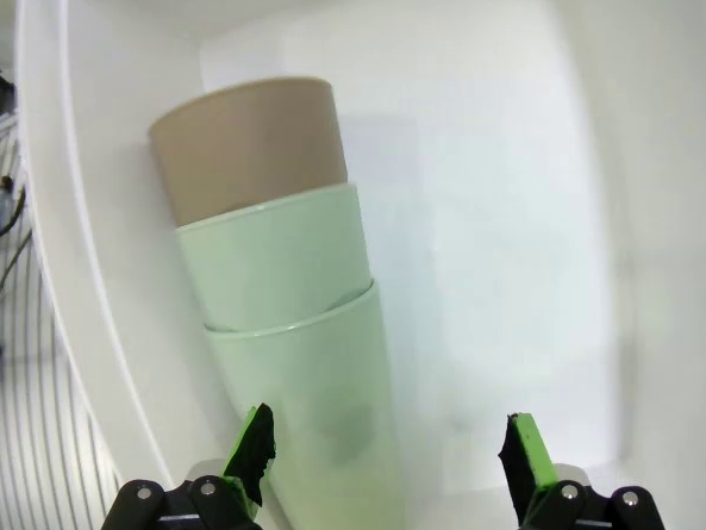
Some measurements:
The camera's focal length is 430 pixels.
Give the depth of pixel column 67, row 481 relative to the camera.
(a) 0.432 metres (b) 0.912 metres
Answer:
a
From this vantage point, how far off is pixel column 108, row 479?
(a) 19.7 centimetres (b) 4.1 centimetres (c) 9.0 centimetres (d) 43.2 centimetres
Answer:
d
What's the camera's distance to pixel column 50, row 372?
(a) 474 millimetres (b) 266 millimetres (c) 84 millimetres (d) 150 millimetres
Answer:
a
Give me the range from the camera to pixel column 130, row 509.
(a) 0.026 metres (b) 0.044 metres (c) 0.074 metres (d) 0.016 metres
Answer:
c
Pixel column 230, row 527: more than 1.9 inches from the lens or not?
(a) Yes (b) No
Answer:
a
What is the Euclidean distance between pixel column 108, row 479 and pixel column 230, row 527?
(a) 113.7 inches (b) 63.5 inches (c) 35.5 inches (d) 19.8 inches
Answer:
d
